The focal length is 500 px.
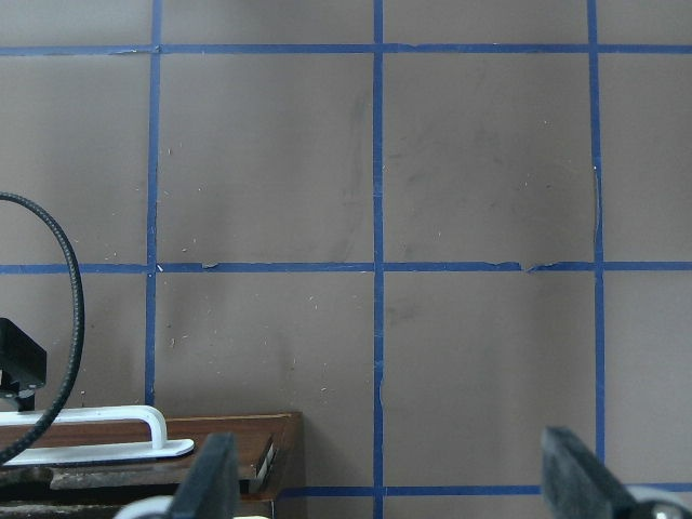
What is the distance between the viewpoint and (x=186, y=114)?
0.545 metres

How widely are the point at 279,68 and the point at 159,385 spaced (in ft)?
1.202

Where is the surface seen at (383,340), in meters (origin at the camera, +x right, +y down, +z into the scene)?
(0.039, 0.085, 0.541)

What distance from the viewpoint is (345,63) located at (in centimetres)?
54.8

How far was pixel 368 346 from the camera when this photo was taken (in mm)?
541

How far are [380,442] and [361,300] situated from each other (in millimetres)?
154

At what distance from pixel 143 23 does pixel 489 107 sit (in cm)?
38.9

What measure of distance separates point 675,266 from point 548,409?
0.209 m

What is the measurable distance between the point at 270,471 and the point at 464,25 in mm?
488

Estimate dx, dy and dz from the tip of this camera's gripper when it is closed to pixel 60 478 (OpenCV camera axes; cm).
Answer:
(-20.8, 9.0, 18.0)

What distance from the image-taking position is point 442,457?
21.21 inches

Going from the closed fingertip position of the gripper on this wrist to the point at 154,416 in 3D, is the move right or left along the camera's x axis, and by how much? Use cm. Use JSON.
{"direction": "left", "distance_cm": 16.6}

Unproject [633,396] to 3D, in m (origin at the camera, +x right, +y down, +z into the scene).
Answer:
(0.310, 0.146, 0.542)

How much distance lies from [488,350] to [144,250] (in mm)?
386

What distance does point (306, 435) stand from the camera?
0.538 meters

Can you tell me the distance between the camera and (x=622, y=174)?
0.548m

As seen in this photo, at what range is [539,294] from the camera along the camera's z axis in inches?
21.42

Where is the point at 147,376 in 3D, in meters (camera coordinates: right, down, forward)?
(-0.214, 0.124, 0.538)

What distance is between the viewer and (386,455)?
0.538m

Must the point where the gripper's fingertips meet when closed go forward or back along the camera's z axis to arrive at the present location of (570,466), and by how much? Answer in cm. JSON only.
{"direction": "back", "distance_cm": 3.4}

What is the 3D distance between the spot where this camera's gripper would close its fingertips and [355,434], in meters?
0.399

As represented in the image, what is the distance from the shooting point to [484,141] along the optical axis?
1.796 ft
